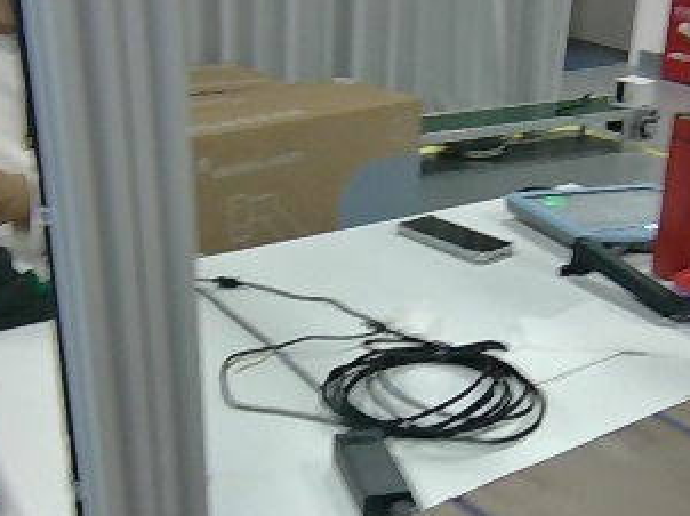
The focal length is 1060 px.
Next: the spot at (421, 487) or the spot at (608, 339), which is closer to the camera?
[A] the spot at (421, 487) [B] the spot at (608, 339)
[A]

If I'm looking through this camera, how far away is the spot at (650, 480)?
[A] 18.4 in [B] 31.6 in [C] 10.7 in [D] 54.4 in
[B]

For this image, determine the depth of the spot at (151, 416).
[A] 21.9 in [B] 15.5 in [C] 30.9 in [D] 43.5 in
[A]

